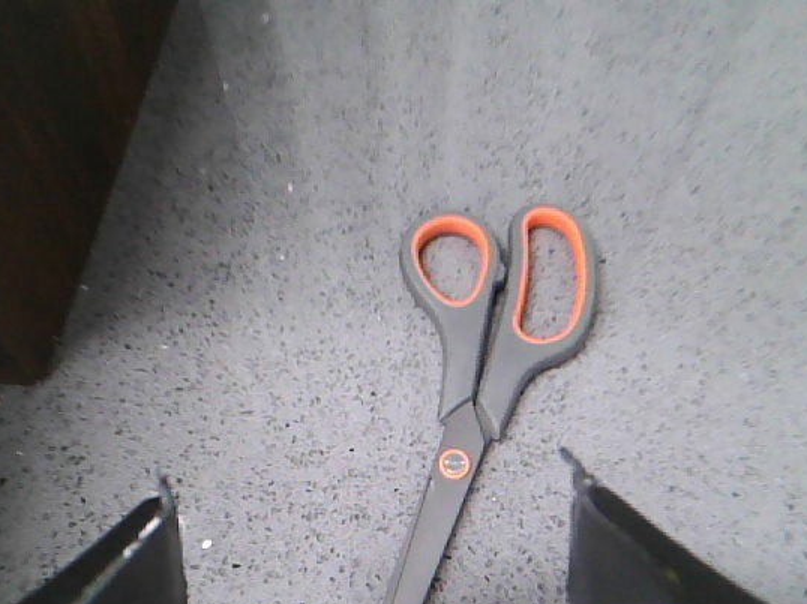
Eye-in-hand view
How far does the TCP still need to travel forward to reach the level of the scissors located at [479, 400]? 139mm
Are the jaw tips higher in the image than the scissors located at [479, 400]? no
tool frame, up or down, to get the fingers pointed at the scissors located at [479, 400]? down
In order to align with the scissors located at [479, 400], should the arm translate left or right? right
